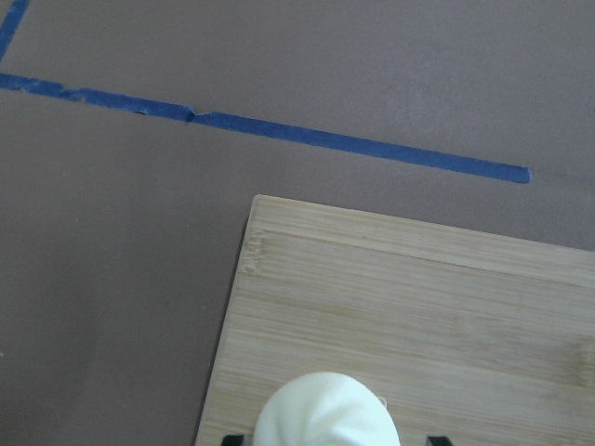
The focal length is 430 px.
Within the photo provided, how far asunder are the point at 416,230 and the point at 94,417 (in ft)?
0.58

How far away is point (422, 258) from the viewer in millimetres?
213

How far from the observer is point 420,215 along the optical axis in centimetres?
23.5

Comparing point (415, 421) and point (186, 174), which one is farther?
point (186, 174)

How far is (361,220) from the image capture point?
21.8cm

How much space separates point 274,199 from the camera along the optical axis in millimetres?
220

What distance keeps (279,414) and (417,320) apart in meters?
0.08

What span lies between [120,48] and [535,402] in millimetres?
295

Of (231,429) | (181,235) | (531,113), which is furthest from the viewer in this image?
(531,113)

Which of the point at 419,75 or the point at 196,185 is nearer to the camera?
the point at 196,185

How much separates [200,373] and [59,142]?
0.15 m

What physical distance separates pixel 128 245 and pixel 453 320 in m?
0.17

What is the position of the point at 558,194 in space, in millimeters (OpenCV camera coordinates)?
(146, -15, 241)

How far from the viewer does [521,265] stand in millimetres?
213

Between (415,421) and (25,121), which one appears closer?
(415,421)

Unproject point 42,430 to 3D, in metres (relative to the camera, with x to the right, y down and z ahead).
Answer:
(-0.119, 0.097, 0.198)

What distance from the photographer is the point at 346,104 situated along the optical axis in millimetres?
255

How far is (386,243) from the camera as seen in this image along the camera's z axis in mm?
214

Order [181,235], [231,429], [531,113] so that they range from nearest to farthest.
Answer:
[231,429] < [181,235] < [531,113]

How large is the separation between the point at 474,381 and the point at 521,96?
0.17 metres

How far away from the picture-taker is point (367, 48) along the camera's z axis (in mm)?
268

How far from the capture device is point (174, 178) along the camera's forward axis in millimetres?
238

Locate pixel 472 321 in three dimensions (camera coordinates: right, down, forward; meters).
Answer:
(0.082, 0.048, 0.204)
